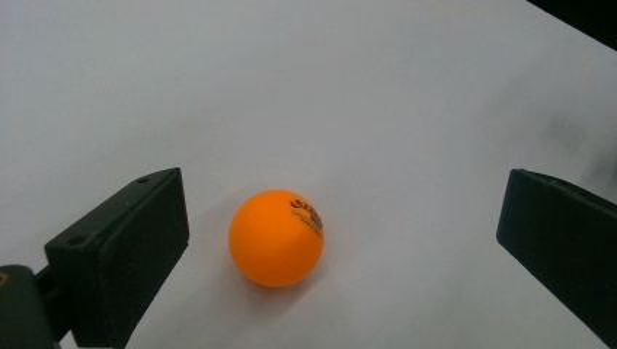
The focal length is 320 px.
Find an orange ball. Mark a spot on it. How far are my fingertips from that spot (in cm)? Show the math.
Where the fingertips would meet: at (336, 180), depth ≈ 11.2 cm
Orange ball: at (277, 229), depth ≈ 12.1 cm
Forward = object depth − fingertip depth = 12.1 − 11.2 = 0.9 cm
Right of the fingertips ≈ -2.2 cm
Down from the fingertips ≈ 1.9 cm
Straight-line distance = √(forward² + right² + down²) = √(0.9² + (-2.2)² + 1.9²) = 3.0 cm
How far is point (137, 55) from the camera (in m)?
0.205
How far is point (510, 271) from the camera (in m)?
0.173
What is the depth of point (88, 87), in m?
0.184
